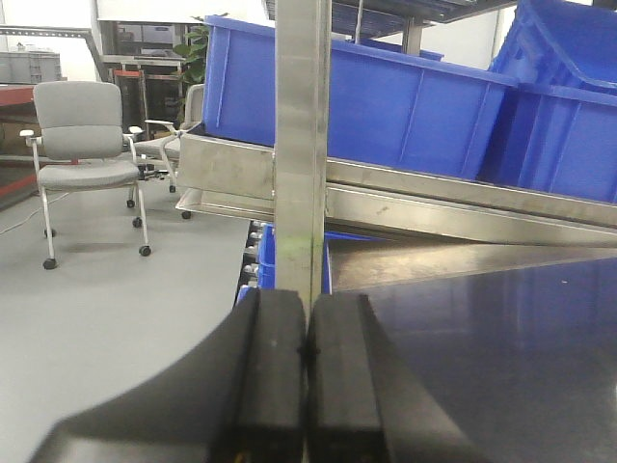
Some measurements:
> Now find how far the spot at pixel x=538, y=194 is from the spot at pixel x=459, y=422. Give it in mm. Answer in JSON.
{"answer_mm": 459}
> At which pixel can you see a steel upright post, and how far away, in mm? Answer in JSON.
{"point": [302, 145], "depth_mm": 587}
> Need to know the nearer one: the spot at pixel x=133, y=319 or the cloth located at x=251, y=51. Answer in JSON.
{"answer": null}
